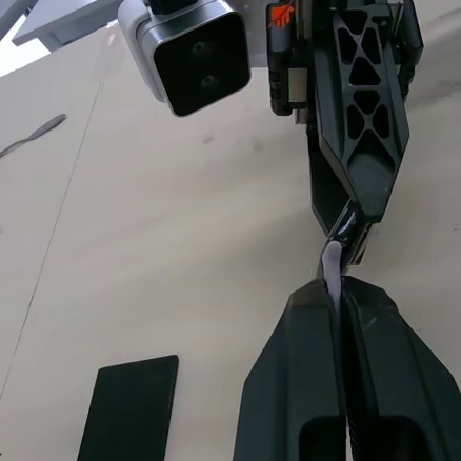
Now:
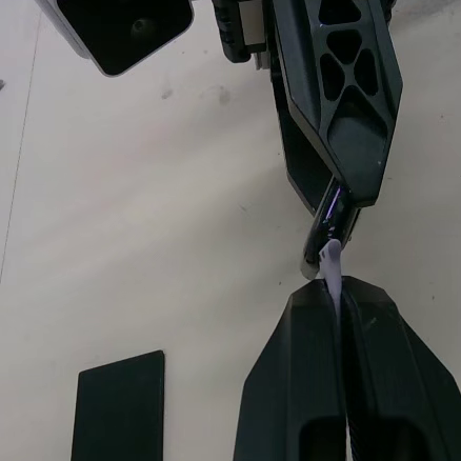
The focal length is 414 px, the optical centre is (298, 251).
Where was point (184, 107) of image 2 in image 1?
[223, 153]
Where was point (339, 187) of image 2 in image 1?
[353, 210]
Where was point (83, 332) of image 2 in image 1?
[107, 334]
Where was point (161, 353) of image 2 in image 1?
[176, 357]
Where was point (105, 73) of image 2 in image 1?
[175, 113]
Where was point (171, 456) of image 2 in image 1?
[173, 449]
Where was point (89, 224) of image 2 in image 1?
[126, 242]
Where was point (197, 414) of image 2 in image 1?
[202, 413]
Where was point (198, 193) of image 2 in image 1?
[226, 224]
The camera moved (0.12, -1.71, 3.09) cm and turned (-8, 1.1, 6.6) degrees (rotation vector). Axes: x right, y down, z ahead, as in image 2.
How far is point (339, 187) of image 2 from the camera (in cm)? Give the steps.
In image 1: (353, 210)
Lens distortion: small
With the camera's turn undone = (353, 210) rotated by (8, -1.1, -6.6) degrees = (338, 145)
Disparity in y = 145 − 187 = -42 px
Pixels from centre = 145 − 251 = -106 px
Depth = (focal length × move down − pixels from centre × move ahead) / disparity = (414 × (-1.71) − (-106) × 3.09) / (-42) = (-707.94 − (-327.54)) / (-42) = -380.4 / (-42) = 9.1 cm
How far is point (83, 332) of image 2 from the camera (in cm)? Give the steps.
In image 1: (107, 334)
Lens distortion: small
With the camera's turn undone = (107, 334) rotated by (8, -1.1, -6.6) degrees = (109, 297)
Disparity in y = 297 − 332 = -35 px
Pixels from centre = 297 − 251 = 46 px
Depth = (focal length × move down − pixels from centre × move ahead) / disparity = (414 × (-1.71) − 46 × 3.09) / (-35) = (-707.94 − 142.14) / (-35) = -850.08 / (-35) = 24.3 cm
